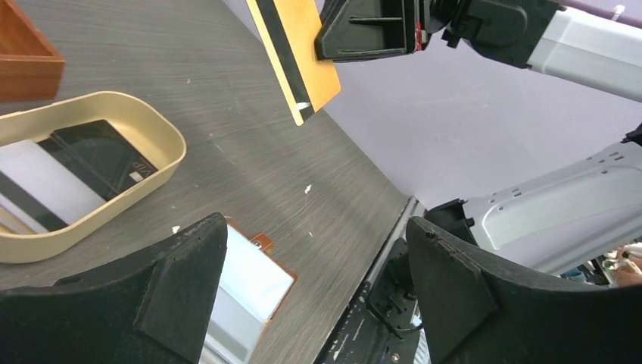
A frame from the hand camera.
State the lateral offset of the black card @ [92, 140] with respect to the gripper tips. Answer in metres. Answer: left 0.217 m
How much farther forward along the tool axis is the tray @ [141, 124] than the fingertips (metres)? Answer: 0.193 m
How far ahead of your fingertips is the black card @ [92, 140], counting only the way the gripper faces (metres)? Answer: 0.151 m
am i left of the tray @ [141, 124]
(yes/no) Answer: no
